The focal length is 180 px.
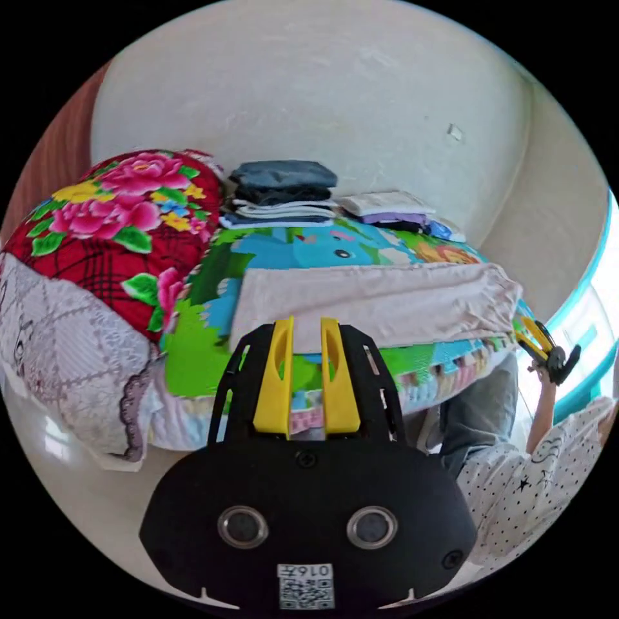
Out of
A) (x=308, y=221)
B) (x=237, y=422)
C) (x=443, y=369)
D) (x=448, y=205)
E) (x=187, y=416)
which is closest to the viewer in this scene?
(x=237, y=422)

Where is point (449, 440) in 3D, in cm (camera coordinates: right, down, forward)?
(58.3, 52.3, 52.8)

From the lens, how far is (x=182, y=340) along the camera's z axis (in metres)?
0.30

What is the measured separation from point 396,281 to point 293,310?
0.34 metres

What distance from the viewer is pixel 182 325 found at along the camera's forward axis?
32.1 cm

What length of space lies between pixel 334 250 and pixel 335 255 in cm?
3.0

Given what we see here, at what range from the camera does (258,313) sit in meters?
0.37

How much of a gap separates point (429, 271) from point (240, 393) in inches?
28.53

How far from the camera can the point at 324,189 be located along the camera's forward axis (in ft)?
2.04

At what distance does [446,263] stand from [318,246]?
2.007ft

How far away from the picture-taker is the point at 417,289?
0.52 meters

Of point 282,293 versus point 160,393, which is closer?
point 160,393

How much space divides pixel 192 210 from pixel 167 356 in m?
0.45

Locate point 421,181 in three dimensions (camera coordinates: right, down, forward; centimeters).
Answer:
(79.8, -98.4, 96.9)

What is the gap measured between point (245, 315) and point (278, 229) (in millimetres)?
464

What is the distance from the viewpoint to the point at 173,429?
240 millimetres

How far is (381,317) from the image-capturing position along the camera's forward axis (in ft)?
1.37

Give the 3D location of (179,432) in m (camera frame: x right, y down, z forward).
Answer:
(-0.246, 0.216, 0.242)

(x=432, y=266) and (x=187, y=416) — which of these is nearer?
(x=187, y=416)

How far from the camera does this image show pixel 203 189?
51.6 cm

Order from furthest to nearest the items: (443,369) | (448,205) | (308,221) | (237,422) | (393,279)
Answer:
(448,205)
(308,221)
(393,279)
(443,369)
(237,422)

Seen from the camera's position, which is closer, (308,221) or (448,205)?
(308,221)

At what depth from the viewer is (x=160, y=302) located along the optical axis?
25.8 cm
